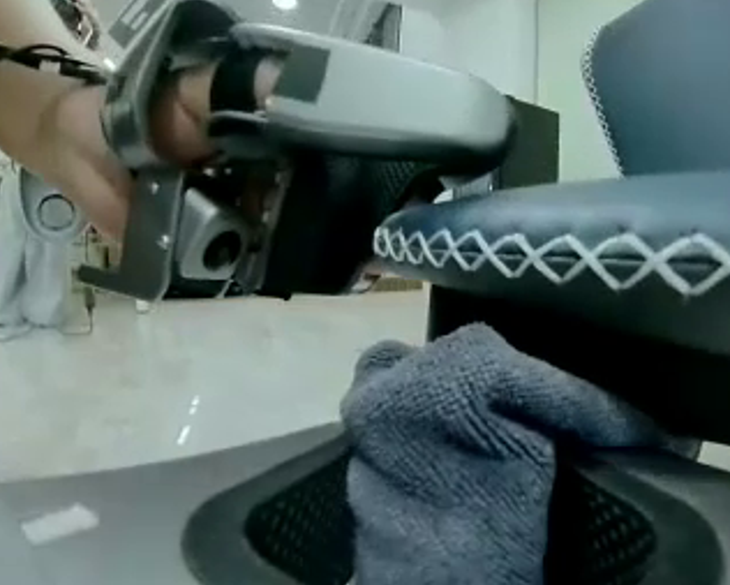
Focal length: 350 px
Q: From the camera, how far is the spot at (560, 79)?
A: around 70.2in
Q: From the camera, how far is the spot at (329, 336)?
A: around 58.3in
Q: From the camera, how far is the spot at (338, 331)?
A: around 60.4in
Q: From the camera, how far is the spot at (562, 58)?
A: around 68.5in
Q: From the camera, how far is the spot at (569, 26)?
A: around 64.3in
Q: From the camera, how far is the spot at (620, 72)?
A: around 11.5in
